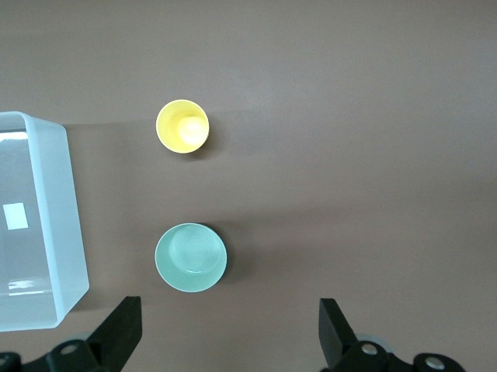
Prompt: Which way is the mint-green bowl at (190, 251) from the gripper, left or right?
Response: left

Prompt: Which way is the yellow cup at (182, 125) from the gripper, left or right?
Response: left

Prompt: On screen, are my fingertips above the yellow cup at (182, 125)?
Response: no

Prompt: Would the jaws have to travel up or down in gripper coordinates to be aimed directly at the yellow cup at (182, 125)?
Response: up

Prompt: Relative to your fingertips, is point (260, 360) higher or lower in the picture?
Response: lower

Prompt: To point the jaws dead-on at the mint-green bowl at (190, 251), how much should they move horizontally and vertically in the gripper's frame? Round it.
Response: left by 10 cm, then down by 8 cm

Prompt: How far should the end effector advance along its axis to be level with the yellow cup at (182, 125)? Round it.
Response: ~36 cm

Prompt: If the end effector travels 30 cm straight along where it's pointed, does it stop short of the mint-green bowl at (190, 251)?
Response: yes

